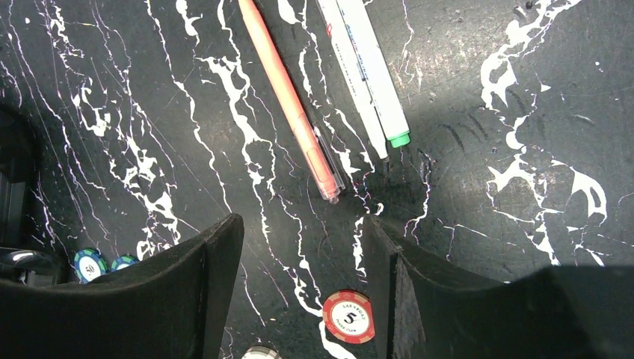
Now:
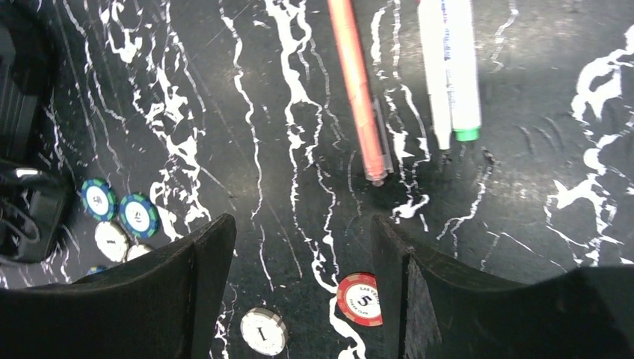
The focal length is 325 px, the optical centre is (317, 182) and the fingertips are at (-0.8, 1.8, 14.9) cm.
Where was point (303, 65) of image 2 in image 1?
[250, 109]
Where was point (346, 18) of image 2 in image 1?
[275, 62]
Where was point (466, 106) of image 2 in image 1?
[391, 116]
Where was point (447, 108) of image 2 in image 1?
[377, 121]
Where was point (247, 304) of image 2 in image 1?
[244, 344]
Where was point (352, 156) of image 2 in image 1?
[307, 181]
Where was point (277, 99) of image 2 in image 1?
[233, 143]
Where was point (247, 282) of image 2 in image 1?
[240, 322]
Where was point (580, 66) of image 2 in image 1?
[478, 64]
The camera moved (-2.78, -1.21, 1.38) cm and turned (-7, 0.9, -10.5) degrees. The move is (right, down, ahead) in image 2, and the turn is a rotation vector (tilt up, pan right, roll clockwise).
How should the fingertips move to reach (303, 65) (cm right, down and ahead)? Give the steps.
In image 1: (250, 109)
Lens distortion: small
Without the rotation = (250, 109) rotated by (7, -0.9, 10.5) degrees = (261, 54)
Disparity in x = 261 - 303 = -42 px
Pixels from centre = 261 - 317 = -56 px
Depth = (focal length × move right - pixels from centre × move ahead) / disparity = (325 × (-2.78) - (-56) × 1.38) / (-42) = (-903.5 - (-77.28)) / (-42) = -826.22 / (-42) = 19.7 cm
Right of the camera = (x - centre x) × depth / focal length = (303 - 317) × 19.7 / 325 = -0.8 cm
Down from the camera = (y - centre y) × depth / focal length = (65 - 182) × 19.7 / 325 = -7.1 cm
From the fingertips = (right, down, depth) - fingertips = (-0.8, -7.1, 19.7) - (-0.8, 1.8, 14.9) = (0.0, -8.9, 4.8) cm
Between the fingers? no
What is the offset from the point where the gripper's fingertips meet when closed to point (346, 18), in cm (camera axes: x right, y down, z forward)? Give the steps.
In image 1: (275, 62)
Lens distortion: small
Without the rotation = (275, 62) rotated by (7, -0.9, 10.5) degrees = (295, 8)
Disparity in x = 295 - 346 = -51 px
Pixels from centre = 295 - 317 = -22 px
Depth = (focal length × move right - pixels from centre × move ahead) / disparity = (325 × (-2.78) - (-22) × 1.38) / (-51) = (-903.5 - (-30.36)) / (-51) = -873.14 / (-51) = 17.1 cm
Right of the camera = (x - centre x) × depth / focal length = (346 - 317) × 17.1 / 325 = 1.5 cm
Down from the camera = (y - centre y) × depth / focal length = (18 - 182) × 17.1 / 325 = -8.6 cm
From the fingertips = (right, down, depth) - fingertips = (1.5, -8.6, 17.1) - (-0.8, 1.8, 14.9) = (2.3, -10.4, 2.2) cm
Between the fingers? no
